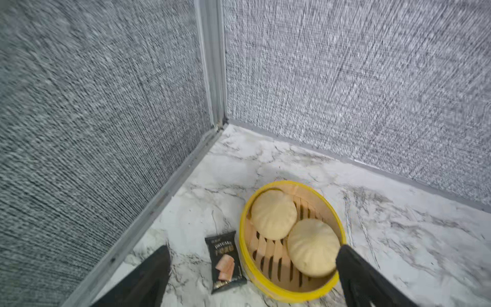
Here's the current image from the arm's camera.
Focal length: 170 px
**Left or right: which lateral move takes the gripper toward the small black snack packet?**
Left.

**Answer right or left: which side of the gripper is the round yellow-rimmed bamboo steamer basket near (271,271) on in the image?**
Right.

